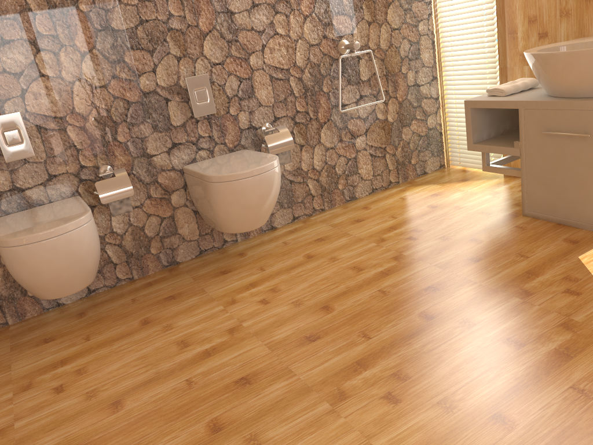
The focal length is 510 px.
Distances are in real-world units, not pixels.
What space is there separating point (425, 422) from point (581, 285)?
90 cm

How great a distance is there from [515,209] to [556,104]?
620 millimetres

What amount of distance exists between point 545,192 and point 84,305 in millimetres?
2259

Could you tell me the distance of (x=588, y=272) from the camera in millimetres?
1945

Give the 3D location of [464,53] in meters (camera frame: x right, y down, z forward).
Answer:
(1.04, -1.05, 3.18)

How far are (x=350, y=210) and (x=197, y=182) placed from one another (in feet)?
3.34

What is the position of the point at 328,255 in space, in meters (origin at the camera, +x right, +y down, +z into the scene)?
(0.16, 0.16, 2.53)

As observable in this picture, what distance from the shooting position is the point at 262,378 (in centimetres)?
168

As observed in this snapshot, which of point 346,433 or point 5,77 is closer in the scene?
point 346,433

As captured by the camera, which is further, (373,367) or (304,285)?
(304,285)

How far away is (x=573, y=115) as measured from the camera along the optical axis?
217 centimetres

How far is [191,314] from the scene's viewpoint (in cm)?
220

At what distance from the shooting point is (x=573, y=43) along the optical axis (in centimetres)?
239

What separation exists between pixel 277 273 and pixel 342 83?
4.16 ft

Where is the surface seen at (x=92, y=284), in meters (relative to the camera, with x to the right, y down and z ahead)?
(-1.01, 0.31, 2.54)

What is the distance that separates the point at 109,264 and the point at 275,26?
1.51m

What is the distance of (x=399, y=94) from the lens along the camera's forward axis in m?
3.24

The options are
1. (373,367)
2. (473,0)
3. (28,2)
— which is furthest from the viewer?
(473,0)

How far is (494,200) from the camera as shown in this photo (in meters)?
2.84

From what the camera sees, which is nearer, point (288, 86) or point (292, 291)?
point (292, 291)

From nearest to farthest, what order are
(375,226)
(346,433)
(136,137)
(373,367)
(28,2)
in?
(346,433), (373,367), (28,2), (136,137), (375,226)

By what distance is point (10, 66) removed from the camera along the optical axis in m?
2.19

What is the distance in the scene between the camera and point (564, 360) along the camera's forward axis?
150 centimetres
